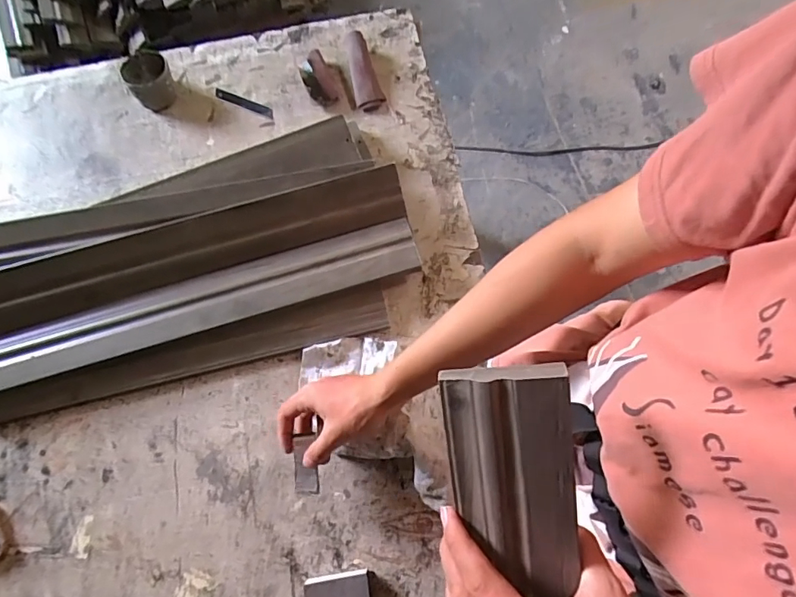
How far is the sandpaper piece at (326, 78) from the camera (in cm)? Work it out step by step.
Opposite edges: (310, 51), (333, 105)
True span ~ 8.8 cm
Apparent span = sqrt((333 - 310)**2 + (105 - 51)**2) = 59 px
Focal length ~ 480 px
Distance from the camera = focal length * true span / apparent span = 480 * 8.8 / 59 = 71.6 cm
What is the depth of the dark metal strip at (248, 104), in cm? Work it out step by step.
Opposite edges: (215, 91), (273, 114)
True span ~ 9.4 cm
Apparent span = sqrt((273 - 215)**2 + (114 - 91)**2) = 62 px
Distance from the camera = focal length * true span / apparent span = 480 * 9.4 / 62 = 72.8 cm
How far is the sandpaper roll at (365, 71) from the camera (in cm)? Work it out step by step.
Opposite edges: (348, 33), (375, 110)
True span ~ 12.5 cm
Apparent span = sqrt((375 - 348)**2 + (110 - 33)**2) = 82 px
Distance from the camera = focal length * true span / apparent span = 480 * 12.5 / 82 = 73.2 cm
